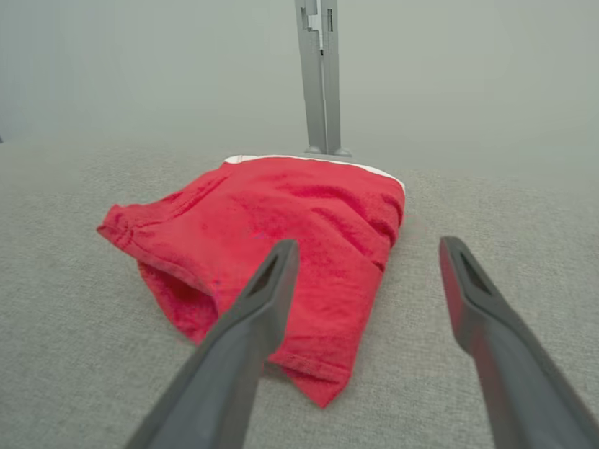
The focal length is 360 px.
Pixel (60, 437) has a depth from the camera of 19.6 cm.
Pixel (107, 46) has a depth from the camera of 83.7 cm.
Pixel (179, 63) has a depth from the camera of 79.0 cm.
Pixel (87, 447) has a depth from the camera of 19.0 cm.
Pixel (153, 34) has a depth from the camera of 77.4 cm.
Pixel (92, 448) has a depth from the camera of 18.9 cm.
